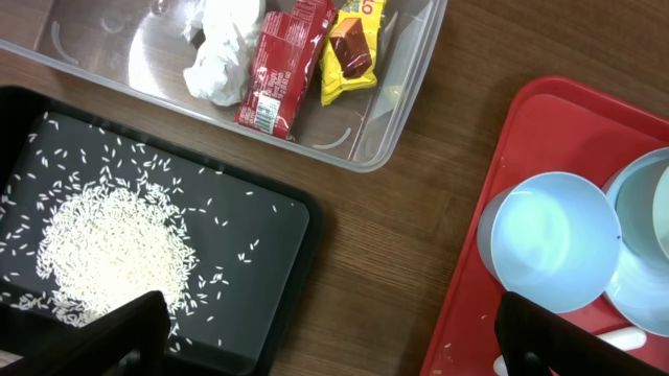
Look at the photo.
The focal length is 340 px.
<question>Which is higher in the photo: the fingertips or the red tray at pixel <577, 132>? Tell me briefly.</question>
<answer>In the photo, the red tray at pixel <577, 132> appears higher than the fingertips.</answer>
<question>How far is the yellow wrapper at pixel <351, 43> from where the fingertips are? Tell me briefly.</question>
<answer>The yellow wrapper at pixel <351, 43> is 9.0 in away.</answer>
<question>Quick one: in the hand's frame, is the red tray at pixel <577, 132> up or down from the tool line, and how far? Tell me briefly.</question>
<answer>The gripper should go 1.0 in down.</answer>
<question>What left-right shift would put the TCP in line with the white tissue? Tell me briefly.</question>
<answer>3.2 in left to line up with the white tissue.</answer>
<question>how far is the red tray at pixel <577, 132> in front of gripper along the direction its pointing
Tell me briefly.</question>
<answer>About 10.1 in.</answer>
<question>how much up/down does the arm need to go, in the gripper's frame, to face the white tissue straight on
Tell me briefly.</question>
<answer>That's 3.0 in up, gripper frame.</answer>
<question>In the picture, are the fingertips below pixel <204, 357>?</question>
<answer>No.</answer>
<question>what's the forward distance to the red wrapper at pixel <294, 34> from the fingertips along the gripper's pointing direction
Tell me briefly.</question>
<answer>I'd say 8.4 in.</answer>
